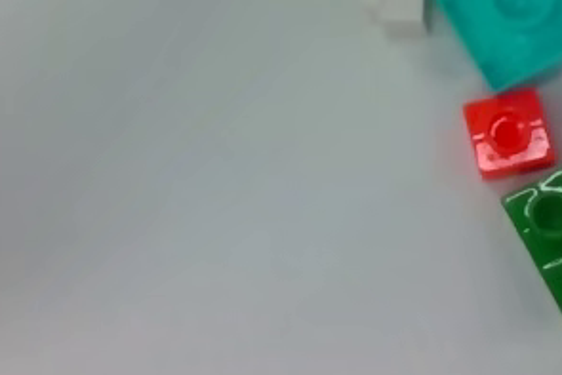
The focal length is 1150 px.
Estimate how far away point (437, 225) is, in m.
0.24
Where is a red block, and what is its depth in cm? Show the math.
Location: (511, 138)
Endpoints: (500, 96), (520, 171)
Apparent size = sqrt((520 - 500)^2 + (171 - 96)^2) = 78 px
Actual size: about 1.6 cm
Depth = focal length * actual size / apparent size = 1150 * 1.6 / 78 = 23.6 cm
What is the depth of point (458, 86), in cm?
24.8
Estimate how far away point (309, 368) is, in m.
0.24
